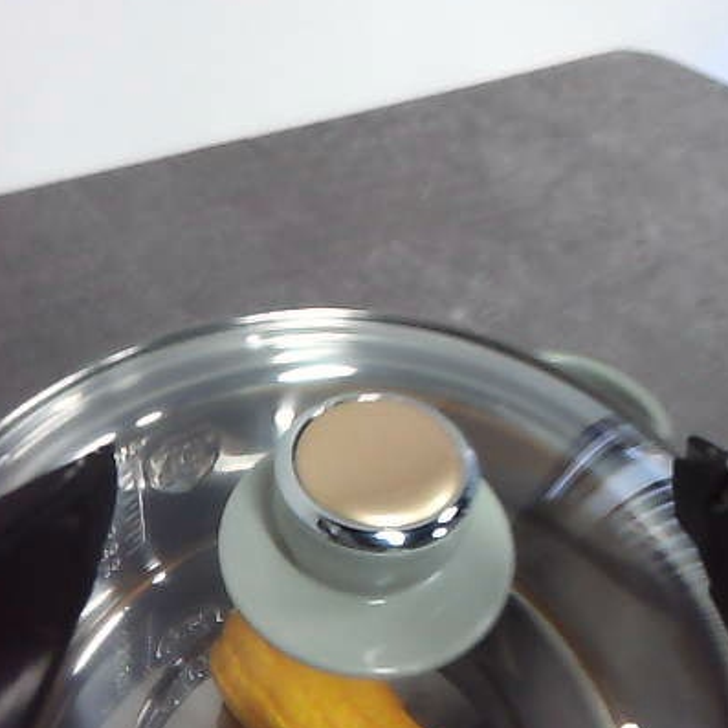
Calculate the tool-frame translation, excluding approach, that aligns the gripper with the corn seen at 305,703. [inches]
Left 1.1 inches, down 4.9 inches.

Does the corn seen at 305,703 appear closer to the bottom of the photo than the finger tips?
Yes.

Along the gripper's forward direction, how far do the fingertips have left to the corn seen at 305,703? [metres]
About 0.072 metres.

